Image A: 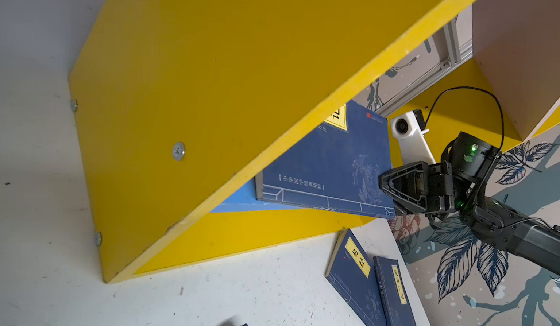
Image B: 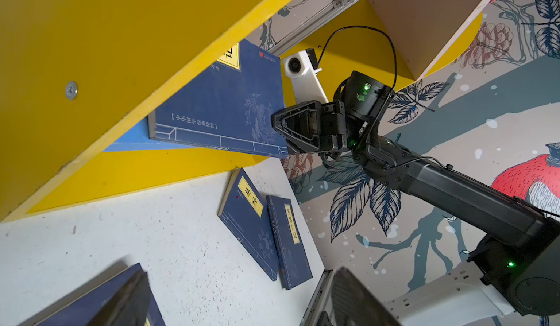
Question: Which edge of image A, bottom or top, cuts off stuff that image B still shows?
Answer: bottom

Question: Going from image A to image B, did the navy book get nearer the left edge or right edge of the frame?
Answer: left edge

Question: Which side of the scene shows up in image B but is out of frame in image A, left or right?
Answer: right

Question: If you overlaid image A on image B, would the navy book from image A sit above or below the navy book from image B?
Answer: below

